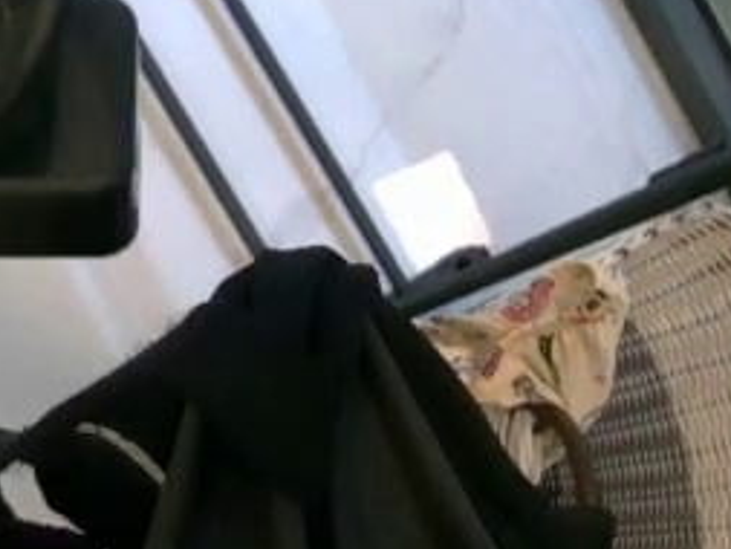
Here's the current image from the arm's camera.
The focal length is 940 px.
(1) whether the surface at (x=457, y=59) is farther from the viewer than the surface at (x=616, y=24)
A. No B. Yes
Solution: A
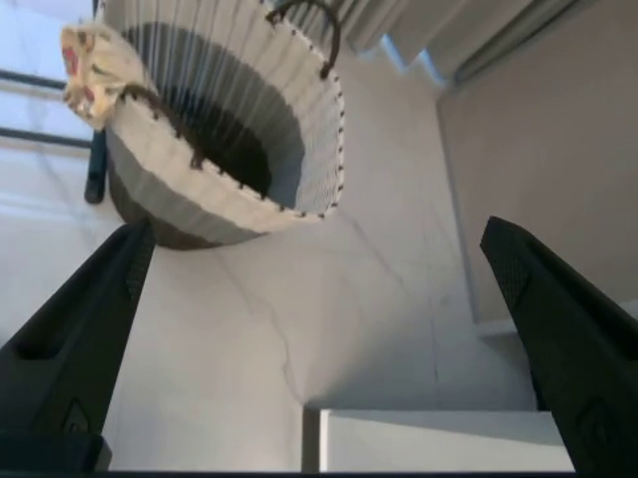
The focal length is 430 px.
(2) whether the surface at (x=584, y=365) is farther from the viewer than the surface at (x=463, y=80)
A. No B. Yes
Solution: A
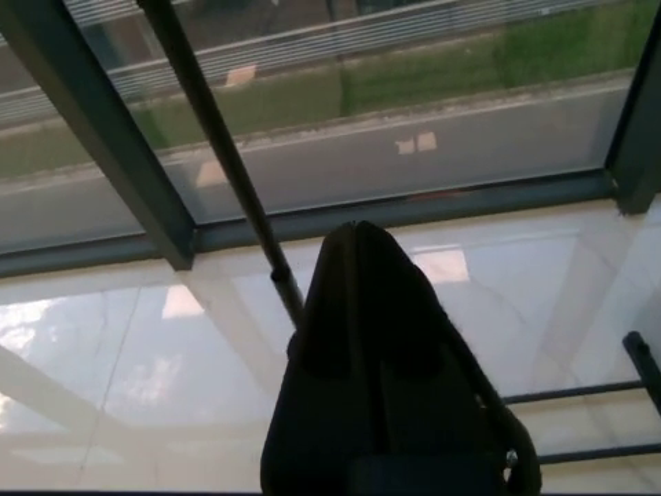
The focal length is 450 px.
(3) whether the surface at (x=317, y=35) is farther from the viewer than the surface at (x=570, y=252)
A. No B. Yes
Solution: A
